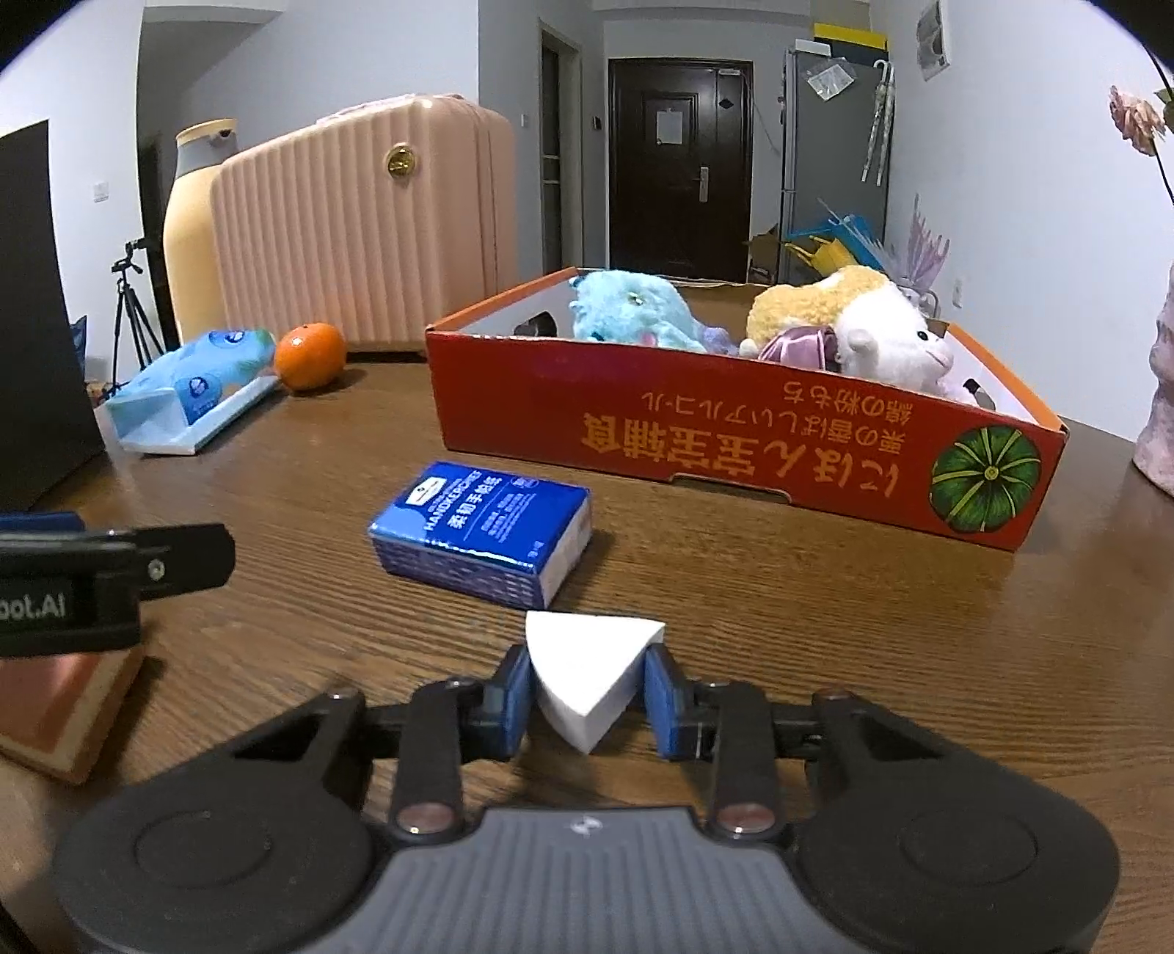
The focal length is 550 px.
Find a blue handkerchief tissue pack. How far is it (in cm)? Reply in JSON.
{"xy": [481, 540], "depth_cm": 19.2}
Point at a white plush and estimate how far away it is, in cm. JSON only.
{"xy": [892, 342], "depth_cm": 23.1}
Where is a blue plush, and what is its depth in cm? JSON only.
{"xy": [632, 309], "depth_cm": 25.5}
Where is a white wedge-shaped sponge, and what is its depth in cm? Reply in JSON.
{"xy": [591, 672], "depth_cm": 13.5}
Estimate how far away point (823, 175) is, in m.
2.126
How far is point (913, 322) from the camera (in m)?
0.236
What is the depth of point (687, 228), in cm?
396.2
